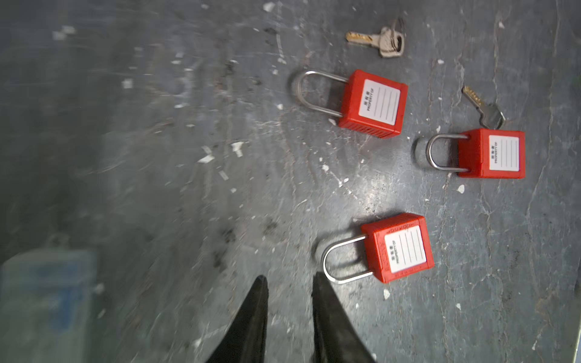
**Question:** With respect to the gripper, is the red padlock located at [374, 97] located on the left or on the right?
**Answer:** right

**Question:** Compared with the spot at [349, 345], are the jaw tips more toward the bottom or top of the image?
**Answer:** top

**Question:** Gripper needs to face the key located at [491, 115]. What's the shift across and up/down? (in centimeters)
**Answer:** right by 19.3 / up by 4.6

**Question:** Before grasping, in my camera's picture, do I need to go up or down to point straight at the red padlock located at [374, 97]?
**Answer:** up

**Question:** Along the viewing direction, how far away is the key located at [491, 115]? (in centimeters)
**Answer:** 19.3

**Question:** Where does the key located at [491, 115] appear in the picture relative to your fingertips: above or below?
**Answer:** above

